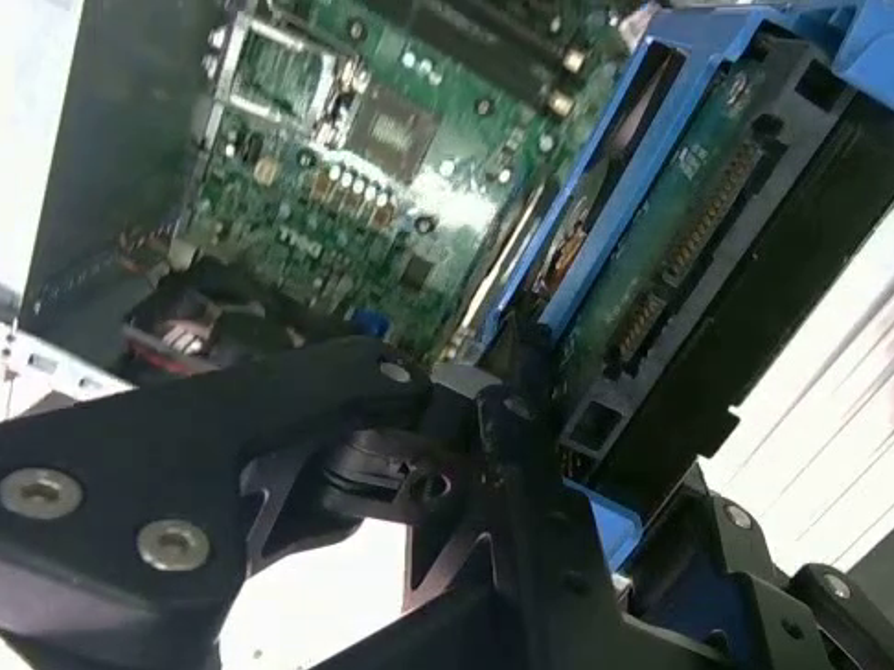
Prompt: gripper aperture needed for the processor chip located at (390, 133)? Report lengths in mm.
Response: Maybe 41 millimetres.

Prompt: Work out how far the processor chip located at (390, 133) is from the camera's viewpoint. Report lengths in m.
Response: Looks like 0.403 metres.

